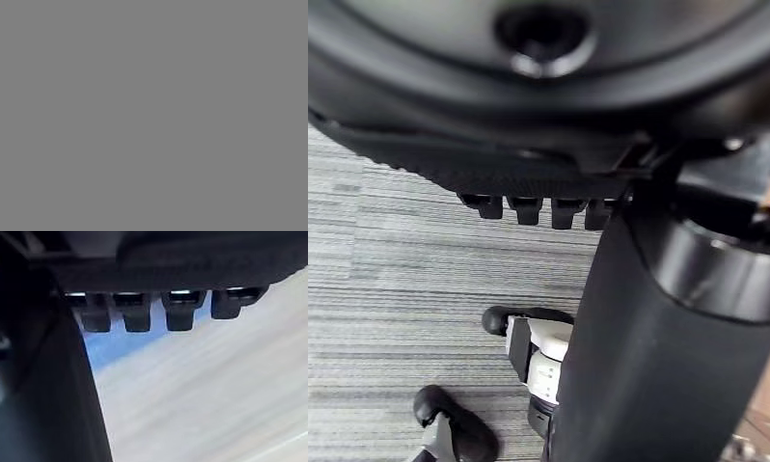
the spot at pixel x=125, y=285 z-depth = 0.073m
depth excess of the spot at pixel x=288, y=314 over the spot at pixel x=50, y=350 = 0.142m
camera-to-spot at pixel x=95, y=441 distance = 0.066m
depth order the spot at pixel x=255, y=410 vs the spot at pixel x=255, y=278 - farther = the spot at pixel x=255, y=410
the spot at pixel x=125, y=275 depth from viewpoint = 0.069m
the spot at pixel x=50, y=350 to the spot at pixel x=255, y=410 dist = 0.152m
